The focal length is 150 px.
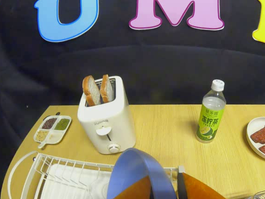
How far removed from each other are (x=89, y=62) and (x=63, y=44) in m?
0.140

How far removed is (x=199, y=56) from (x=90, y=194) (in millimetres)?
609

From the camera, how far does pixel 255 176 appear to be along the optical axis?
24.2 cm

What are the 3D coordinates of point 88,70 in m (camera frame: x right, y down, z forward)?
(-0.177, -0.129, 0.569)

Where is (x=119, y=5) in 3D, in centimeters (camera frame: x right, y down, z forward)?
(-7.0, -35.7, 41.1)

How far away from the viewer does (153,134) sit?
0.450 m

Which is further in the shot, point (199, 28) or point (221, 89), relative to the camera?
point (199, 28)

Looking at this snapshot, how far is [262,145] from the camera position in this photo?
1.031 ft

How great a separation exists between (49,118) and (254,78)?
927 mm

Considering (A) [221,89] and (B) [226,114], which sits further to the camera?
(B) [226,114]

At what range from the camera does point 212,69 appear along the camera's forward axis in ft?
1.739

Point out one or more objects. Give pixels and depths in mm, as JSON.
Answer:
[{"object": "rack", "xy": [54, 190], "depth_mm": 302}, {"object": "worktop", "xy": [169, 135], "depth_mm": 437}, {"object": "toaster", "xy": [107, 125], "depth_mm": 329}]

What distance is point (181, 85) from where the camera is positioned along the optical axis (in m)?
0.583

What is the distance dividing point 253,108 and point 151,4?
603 mm

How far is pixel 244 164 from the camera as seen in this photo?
28.4cm

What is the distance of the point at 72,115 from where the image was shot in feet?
1.933

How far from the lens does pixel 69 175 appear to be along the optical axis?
1.136 feet

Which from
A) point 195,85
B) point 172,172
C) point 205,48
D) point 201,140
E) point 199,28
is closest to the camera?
point 172,172
